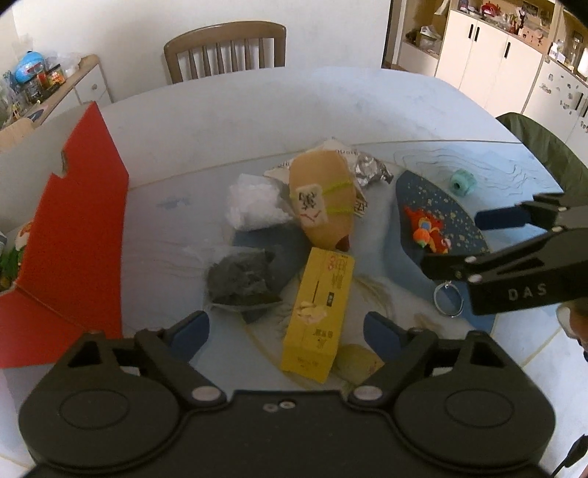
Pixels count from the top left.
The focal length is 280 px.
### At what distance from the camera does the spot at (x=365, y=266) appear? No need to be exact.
20 cm

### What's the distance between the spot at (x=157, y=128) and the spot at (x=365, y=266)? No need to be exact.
32 cm

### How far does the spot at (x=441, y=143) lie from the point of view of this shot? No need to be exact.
31 cm

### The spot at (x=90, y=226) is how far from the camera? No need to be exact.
16 cm

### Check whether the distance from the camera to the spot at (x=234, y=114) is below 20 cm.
no

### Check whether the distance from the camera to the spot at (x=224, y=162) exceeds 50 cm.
no

